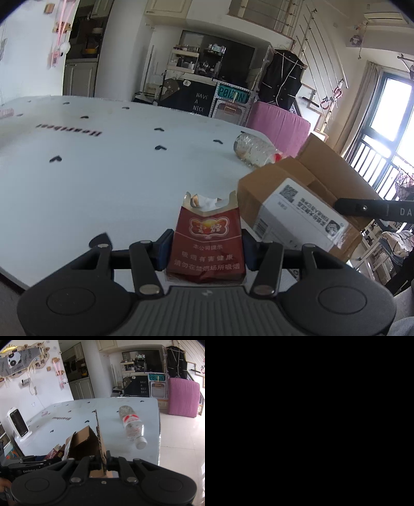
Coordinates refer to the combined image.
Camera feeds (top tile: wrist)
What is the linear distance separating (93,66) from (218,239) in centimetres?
255.0

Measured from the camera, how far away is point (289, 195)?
164mm

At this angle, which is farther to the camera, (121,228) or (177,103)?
(177,103)

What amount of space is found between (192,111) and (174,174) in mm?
2029

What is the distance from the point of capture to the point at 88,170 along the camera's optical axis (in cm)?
26.7

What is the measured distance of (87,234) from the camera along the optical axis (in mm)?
178

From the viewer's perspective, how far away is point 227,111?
6.766 feet

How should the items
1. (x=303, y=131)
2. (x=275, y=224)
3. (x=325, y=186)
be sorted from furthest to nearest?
(x=303, y=131) → (x=325, y=186) → (x=275, y=224)

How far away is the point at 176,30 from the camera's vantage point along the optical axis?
183.6 cm

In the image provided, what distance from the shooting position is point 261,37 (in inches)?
60.15

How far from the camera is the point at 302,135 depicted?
202.1 cm

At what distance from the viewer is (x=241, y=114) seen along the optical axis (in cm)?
207.5

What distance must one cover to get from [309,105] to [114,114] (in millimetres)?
2278

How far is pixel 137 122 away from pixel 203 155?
0.758ft

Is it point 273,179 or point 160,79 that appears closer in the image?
point 273,179

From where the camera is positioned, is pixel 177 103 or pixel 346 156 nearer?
pixel 177 103

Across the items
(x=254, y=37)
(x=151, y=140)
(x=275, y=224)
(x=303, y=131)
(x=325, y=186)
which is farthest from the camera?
(x=303, y=131)

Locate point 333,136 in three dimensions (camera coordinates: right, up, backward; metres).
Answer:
(2.108, 0.881, -2.621)

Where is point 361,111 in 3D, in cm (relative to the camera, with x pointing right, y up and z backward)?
(244.1, 121.7, -211.0)

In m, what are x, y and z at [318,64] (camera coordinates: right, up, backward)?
(1.337, 1.494, -1.665)

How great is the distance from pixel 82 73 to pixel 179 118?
217.3 cm

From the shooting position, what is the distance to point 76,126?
1.270ft

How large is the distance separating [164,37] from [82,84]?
1217 millimetres
